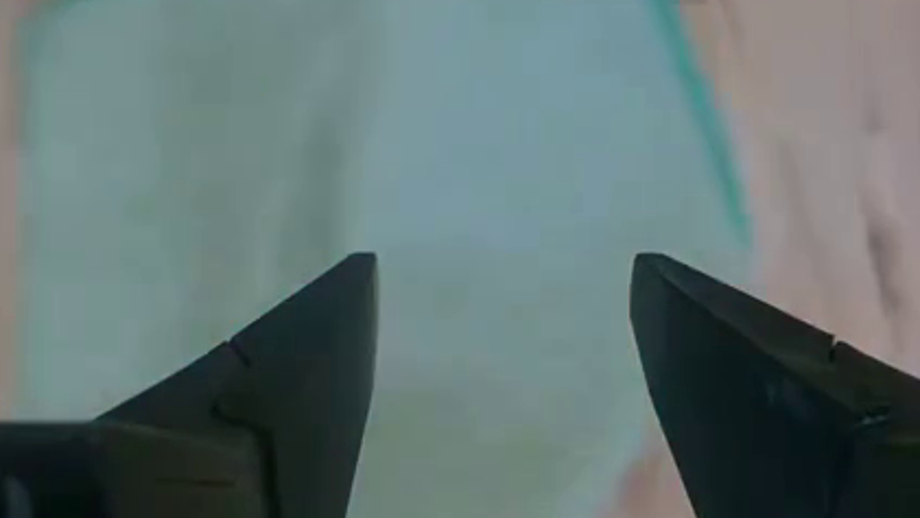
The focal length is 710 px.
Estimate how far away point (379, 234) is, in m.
0.308
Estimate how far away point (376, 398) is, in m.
0.297
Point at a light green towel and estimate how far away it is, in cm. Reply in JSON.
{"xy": [403, 88], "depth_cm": 31.6}
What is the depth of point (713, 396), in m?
0.080
